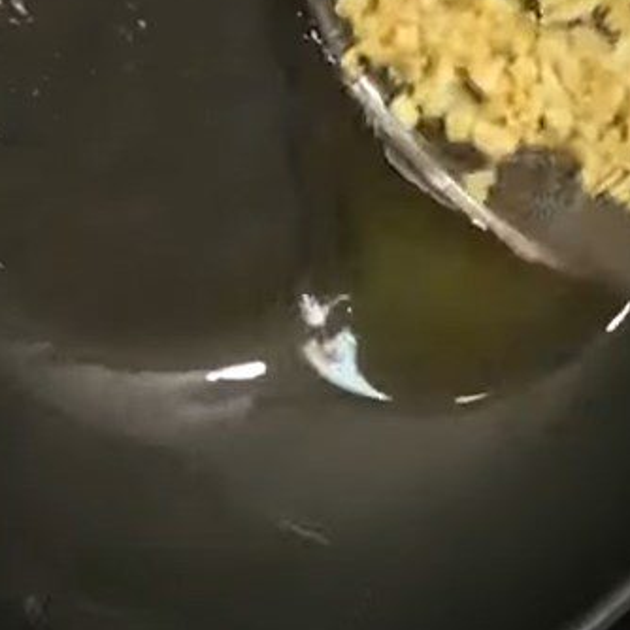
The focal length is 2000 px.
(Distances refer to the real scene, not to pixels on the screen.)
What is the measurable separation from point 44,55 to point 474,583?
0.67 ft

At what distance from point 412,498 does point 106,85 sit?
156 mm

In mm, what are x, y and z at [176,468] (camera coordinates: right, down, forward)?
(-42, 47, 613)

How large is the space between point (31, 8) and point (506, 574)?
8.6 inches

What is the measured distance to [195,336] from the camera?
2.02 ft

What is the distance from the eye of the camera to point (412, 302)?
0.62 m

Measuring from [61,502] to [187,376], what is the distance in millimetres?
54

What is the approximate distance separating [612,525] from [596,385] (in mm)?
43

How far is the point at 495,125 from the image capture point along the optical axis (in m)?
0.56

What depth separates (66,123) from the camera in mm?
595

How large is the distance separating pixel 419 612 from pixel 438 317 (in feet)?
0.29

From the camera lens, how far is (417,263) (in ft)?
2.02

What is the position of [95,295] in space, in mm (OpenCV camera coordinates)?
(-67, -6, 606)

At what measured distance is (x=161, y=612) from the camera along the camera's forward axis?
0.60m

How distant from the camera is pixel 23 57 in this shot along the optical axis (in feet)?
1.94

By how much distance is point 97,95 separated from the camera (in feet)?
1.96

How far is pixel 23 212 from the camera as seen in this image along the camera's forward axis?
1.96ft

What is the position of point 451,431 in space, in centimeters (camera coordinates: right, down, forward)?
(4, 4, 62)
